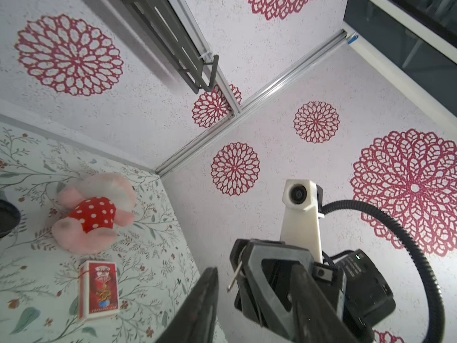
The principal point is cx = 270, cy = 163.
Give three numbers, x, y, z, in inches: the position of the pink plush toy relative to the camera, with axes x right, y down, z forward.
(-12.1, 3.5, 14.8)
